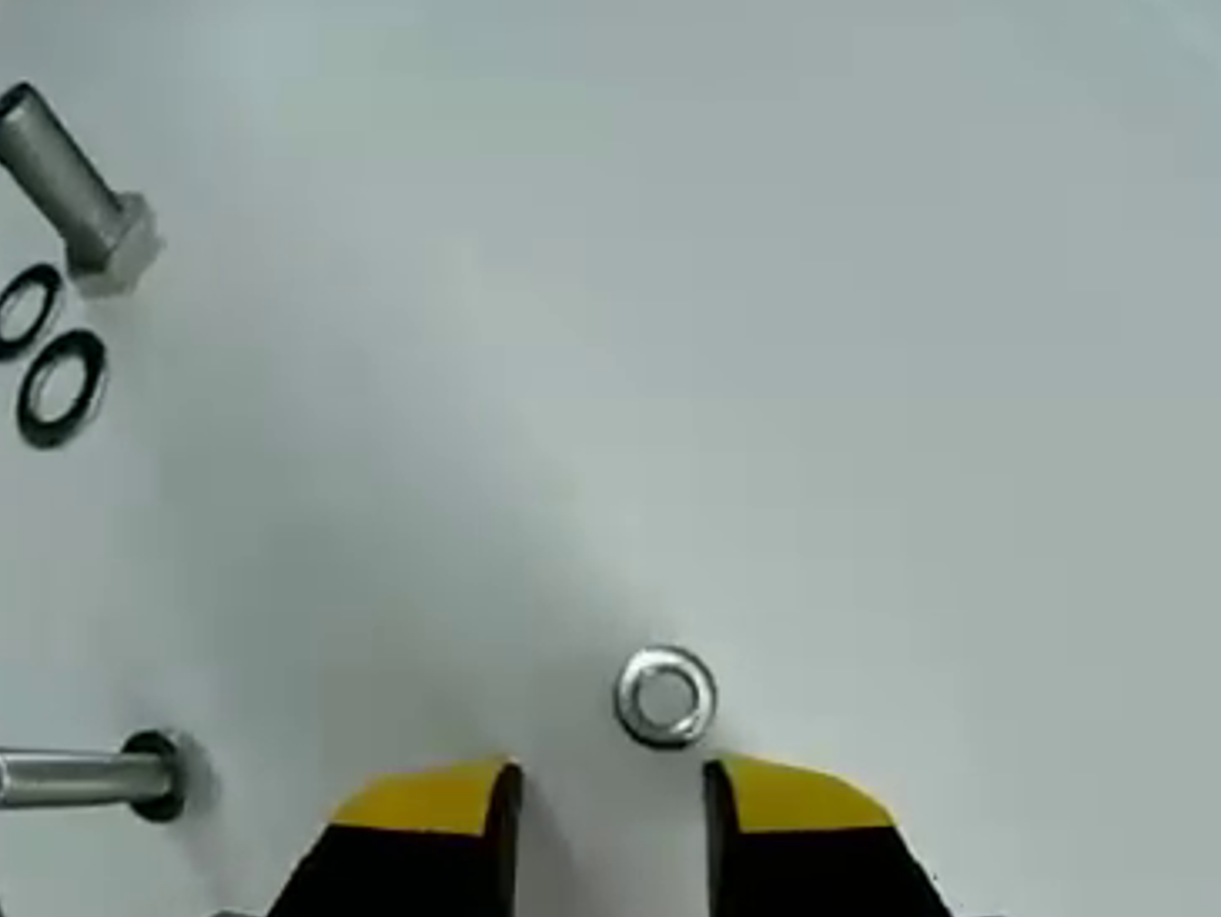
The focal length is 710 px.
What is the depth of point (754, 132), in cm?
18.5
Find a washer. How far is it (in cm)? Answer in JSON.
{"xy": [664, 697], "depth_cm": 13.1}
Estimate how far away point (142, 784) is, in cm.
10.6
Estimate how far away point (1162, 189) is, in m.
0.18
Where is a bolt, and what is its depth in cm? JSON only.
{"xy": [78, 778], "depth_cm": 8.9}
